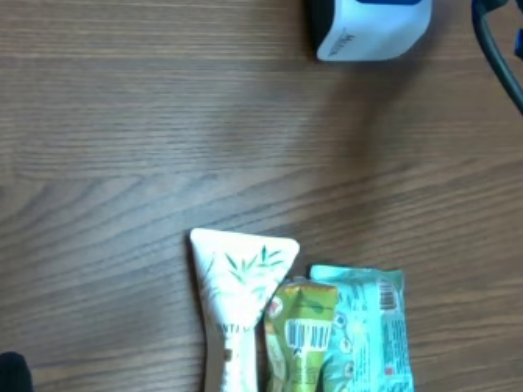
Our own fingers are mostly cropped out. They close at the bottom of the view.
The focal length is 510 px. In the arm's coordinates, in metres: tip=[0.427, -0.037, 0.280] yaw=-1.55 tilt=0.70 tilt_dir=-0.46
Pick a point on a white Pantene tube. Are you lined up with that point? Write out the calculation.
White Pantene tube: pixel (244, 263)
Where the gripper would land if lowered vertically: (140, 308)
Gap right in the image ~ 0.068 m
Gap up in the image ~ 0.033 m
Image right, in the arm's axes = (cos(yaw), sin(yaw)) = (cos(-1.55), sin(-1.55)) = (0.021, -1.000)
Image up, in the arm's axes = (-sin(yaw), cos(yaw)) = (1.000, 0.021)
Move = gap right * image right + gap up * image up = 0.068 * (0.021, -1.000) + 0.033 * (1.000, 0.021) = (0.034, -0.067) m
Target = tip + move = (0.427, -0.037) + (0.034, -0.067) = (0.461, -0.104) m
Distance to move = sqrt(0.034**2 + (-0.067)**2) = 0.075 m
Lined up (within 0.02 m)? 0.075 >= 0.02, so no
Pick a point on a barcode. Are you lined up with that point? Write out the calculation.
Barcode: pixel (306, 333)
Where the gripper would land if lowered vertically: (140, 308)
Gap right in the image ~ 0.104 m
Gap up in the image ~ -0.015 m
Image right, in the arm's axes = (cos(yaw), sin(yaw)) = (cos(-1.55), sin(-1.55)) = (0.021, -1.000)
Image up, in the arm's axes = (-sin(yaw), cos(yaw)) = (1.000, 0.021)
Move = gap right * image right + gap up * image up = 0.104 * (0.021, -1.000) + (-0.015) * (1.000, 0.021) = (-0.013, -0.104) m
Target = tip + move = (0.427, -0.037) + (-0.013, -0.104) = (0.414, -0.141) m
Distance to move = sqrt((-0.013)**2 + (-0.104)**2) = 0.105 m
Lined up (within 0.02 m)? 0.105 >= 0.02, so no
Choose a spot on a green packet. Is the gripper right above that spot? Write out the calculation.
Green packet: pixel (369, 386)
Where the gripper would land if lowered vertically: (140, 308)
Gap right in the image ~ 0.160 m
Gap up in the image ~ -0.056 m
Image right, in the arm's axes = (cos(yaw), sin(yaw)) = (cos(-1.55), sin(-1.55)) = (0.021, -1.000)
Image up, in the arm's axes = (-sin(yaw), cos(yaw)) = (1.000, 0.021)
Move = gap right * image right + gap up * image up = 0.160 * (0.021, -1.000) + (-0.056) * (1.000, 0.021) = (-0.053, -0.161) m
Target = tip + move = (0.427, -0.037) + (-0.053, -0.161) = (0.374, -0.198) m
Distance to move = sqrt((-0.053)**2 + (-0.161)**2) = 0.169 m
Lined up (within 0.02 m)? 0.169 >= 0.02, so no
